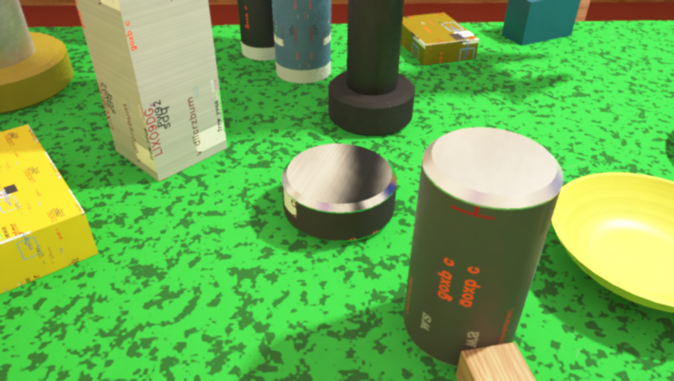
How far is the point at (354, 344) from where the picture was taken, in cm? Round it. 32 cm
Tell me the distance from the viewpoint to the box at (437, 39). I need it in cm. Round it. 64 cm
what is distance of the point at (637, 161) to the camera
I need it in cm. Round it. 48 cm
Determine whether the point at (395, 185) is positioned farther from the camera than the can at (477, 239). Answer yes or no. yes
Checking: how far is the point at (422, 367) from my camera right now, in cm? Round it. 31 cm
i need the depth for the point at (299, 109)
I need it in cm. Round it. 55 cm
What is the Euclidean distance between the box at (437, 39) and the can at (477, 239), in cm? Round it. 43 cm
